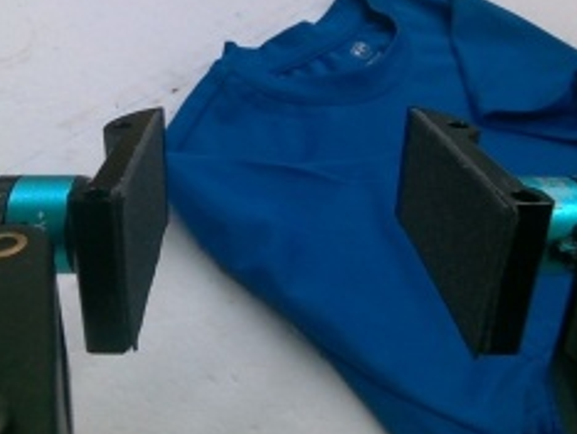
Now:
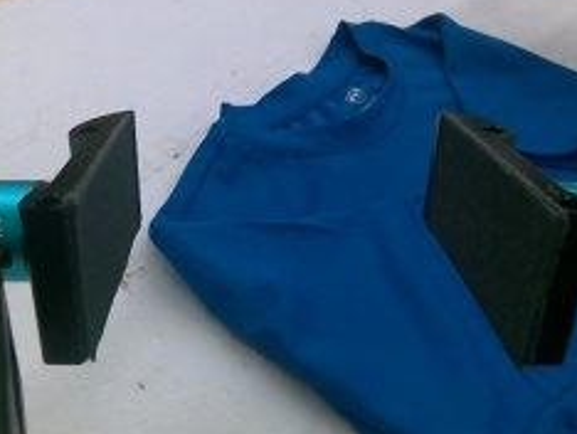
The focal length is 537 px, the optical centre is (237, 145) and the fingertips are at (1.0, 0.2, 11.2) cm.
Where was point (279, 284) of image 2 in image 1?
[273, 225]
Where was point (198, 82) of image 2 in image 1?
[201, 20]
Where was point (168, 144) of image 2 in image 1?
[167, 78]
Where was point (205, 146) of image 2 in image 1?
[206, 83]
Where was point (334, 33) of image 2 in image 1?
out of view
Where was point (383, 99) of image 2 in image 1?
[388, 57]
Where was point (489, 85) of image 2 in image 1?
[493, 53]
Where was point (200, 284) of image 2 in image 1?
[193, 217]
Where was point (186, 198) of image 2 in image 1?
[183, 132]
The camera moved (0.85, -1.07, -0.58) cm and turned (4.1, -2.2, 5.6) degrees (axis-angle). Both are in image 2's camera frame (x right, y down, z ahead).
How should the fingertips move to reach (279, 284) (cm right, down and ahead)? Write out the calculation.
Same point in image 1: (273, 225)
Lens distortion: small
With the camera's turn undone = (273, 225) rotated by (-4.1, 2.2, -5.6) degrees = (304, 260)
Disparity in x = 304 − 279 = 25 px
Pixels from centre = 304 − 237 = 67 px
Depth = (focal length × move right − pixels from centre × move ahead) / disparity = (537 × 0.85 − 67 × (-0.58)) / 25 = (456.45 − (-38.86)) / 25 = 495.31 / 25 = 19.8 cm
Right of the camera = (x − centre x) × depth / focal length = (279 − 237) × 19.8 / 537 = 1.5 cm
Down from the camera = (y − centre y) × depth / focal length = (284 − 145) × 19.8 / 537 = 5.1 cm
Offset = (right, down, depth) − fingertips = (1.5, 5.1, 19.8) − (1.0, 0.2, 11.2) = (0.5, 4.9, 8.6) cm
Is that point where the fingertips would close? no
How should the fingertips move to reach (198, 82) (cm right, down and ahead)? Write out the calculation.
Same point in image 1: (201, 20)
Lens distortion: small
With the camera's turn undone = (201, 20) rotated by (-4.1, 2.2, -5.6) degrees = (212, 63)
Disparity in y = 63 − 82 = -19 px
Pixels from centre = 63 − 145 = -82 px
Depth = (focal length × move down − pixels from centre × move ahead) / disparity = (537 × (-1.07) − (-82) × (-0.58)) / (-19) = (-574.59 − 47.56) / (-19) = -622.15 / (-19) = 32.7 cm
Right of the camera = (x − centre x) × depth / focal length = (198 − 237) × 32.7 / 537 = -2.4 cm
Down from the camera = (y − centre y) × depth / focal length = (82 − 145) × 32.7 / 537 = -3.8 cm
Offset = (right, down, depth) − fingertips = (-2.4, -3.8, 32.7) − (1.0, 0.2, 11.2) = (-3.4, -4.0, 21.5) cm
Is that point where the fingertips would close? no
